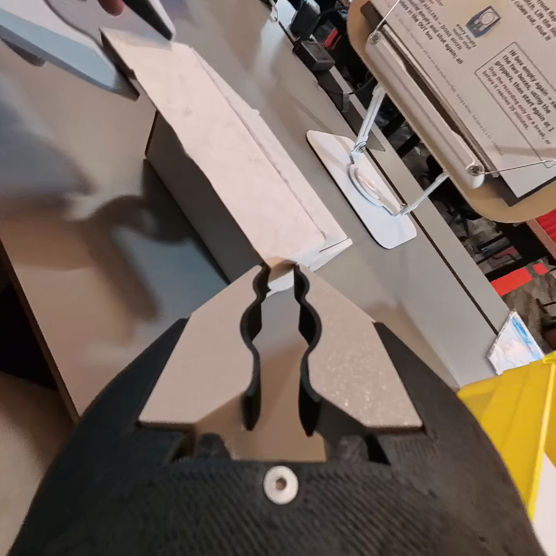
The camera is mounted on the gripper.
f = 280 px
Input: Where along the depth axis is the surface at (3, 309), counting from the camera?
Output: ~253 mm
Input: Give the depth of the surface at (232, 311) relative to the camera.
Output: ~98 mm
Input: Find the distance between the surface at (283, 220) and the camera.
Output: ~154 mm
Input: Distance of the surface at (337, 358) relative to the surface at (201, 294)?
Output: ~149 mm
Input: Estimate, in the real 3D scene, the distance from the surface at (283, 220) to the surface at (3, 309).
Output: ~274 mm
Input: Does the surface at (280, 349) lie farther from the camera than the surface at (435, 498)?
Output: yes
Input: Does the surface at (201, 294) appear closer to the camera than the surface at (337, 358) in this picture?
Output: no
